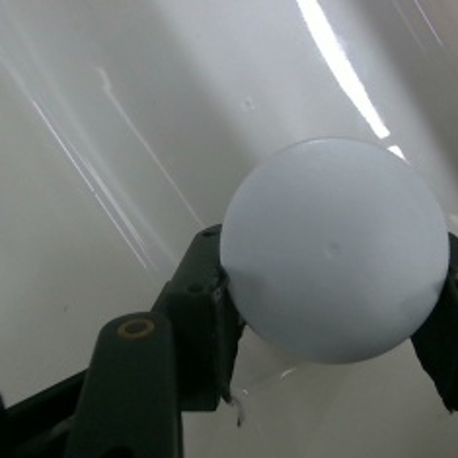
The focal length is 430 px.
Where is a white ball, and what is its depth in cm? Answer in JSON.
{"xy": [336, 240], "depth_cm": 8.1}
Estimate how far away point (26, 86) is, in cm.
17.3
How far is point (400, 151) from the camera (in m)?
0.167
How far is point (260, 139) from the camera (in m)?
0.171
